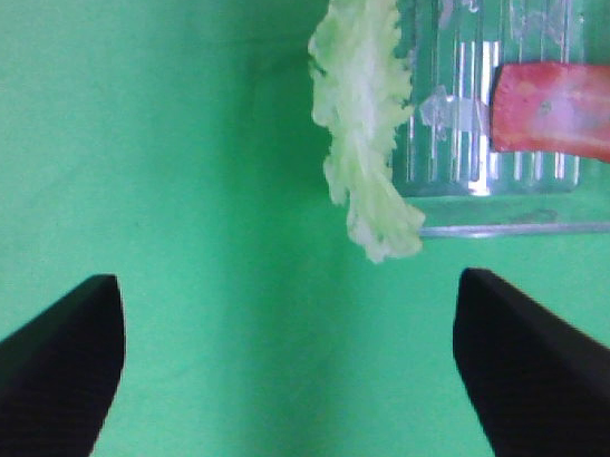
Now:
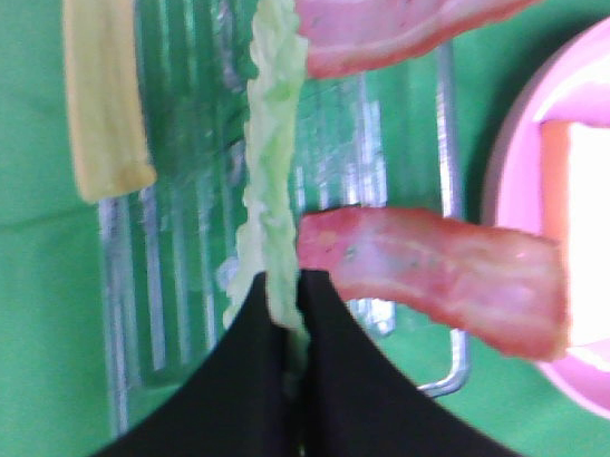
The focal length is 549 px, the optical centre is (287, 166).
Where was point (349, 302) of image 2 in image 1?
[539, 153]
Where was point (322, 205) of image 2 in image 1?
[522, 58]
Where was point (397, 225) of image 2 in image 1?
[598, 81]
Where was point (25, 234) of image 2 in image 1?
[263, 54]
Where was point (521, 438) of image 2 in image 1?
out of view
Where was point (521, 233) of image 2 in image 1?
out of view
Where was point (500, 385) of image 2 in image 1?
out of view
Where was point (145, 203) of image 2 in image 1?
hidden
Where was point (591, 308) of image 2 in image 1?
out of view
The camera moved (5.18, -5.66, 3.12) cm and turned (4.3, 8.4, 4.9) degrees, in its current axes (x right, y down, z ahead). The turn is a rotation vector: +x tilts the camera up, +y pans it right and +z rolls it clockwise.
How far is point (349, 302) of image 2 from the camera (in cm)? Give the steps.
Same point in image 1: (539, 153)
Lens distortion: small
With the camera's turn undone = (539, 153) rotated by (-4.3, -8.4, -4.9) degrees = (447, 177)
Shift in y = 177 - 302 = -125 px
Pixels from centre = 177 - 166 = 11 px
Depth = (focal length * move down - pixels from centre * move ahead) / shift = (549 * (-5.66) - 11 * 3.12) / (-125) = (-3107.34 - 34.32) / (-125) = -3141.66 / (-125) = 25.1 cm
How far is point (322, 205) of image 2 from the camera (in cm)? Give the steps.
Same point in image 1: (522, 58)
Lens distortion: small
With the camera's turn undone = (522, 58) rotated by (-4.3, -8.4, -4.9) degrees = (422, 89)
Shift in y = 89 - 205 = -116 px
Pixels from centre = 89 - 166 = -77 px
Depth = (focal length * move down - pixels from centre * move ahead) / shift = (549 * (-5.66) - (-77) * 3.12) / (-116) = (-3107.34 - (-240.24)) / (-116) = -2867.1 / (-116) = 24.7 cm
